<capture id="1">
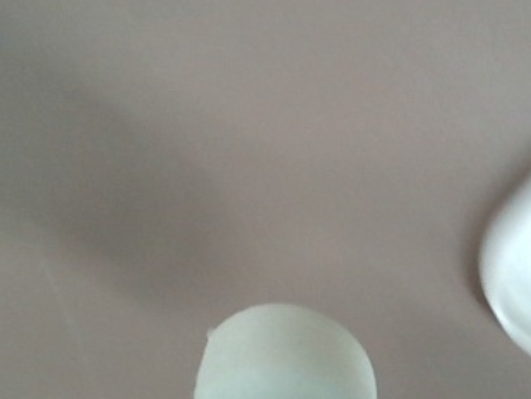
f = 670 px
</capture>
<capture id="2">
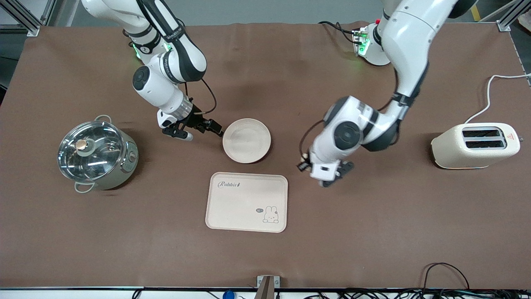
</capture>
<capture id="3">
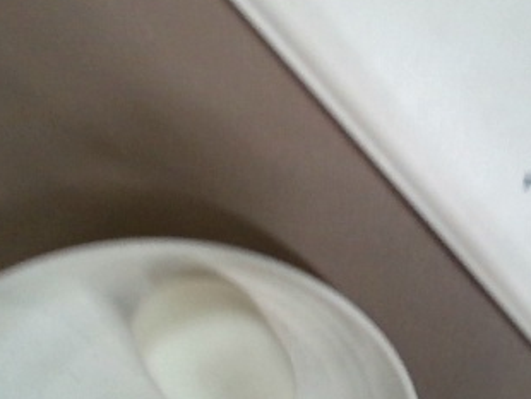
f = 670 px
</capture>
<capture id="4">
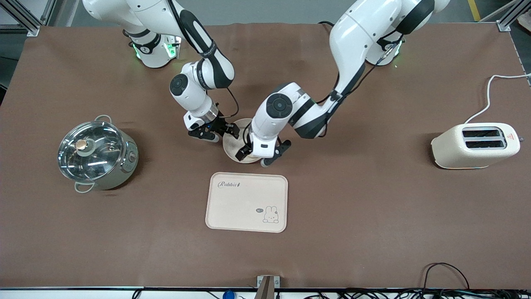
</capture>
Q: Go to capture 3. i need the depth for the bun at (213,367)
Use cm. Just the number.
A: 23.7
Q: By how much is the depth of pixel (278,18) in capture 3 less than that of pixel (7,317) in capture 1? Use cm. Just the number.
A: 5.7
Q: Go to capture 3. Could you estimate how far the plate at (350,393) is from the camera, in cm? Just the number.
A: 25.7
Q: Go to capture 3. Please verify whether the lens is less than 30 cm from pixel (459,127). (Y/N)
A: Y
